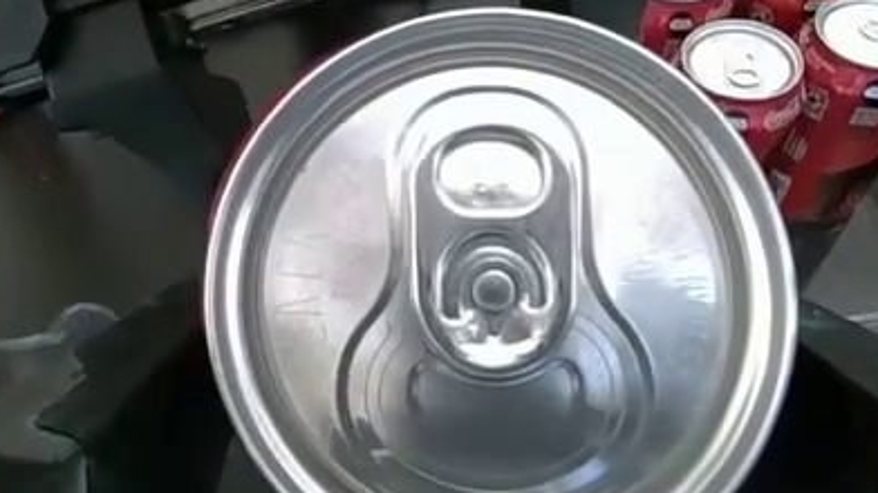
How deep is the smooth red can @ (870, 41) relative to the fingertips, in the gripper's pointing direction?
0.254 m

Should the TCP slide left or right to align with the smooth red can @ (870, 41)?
right

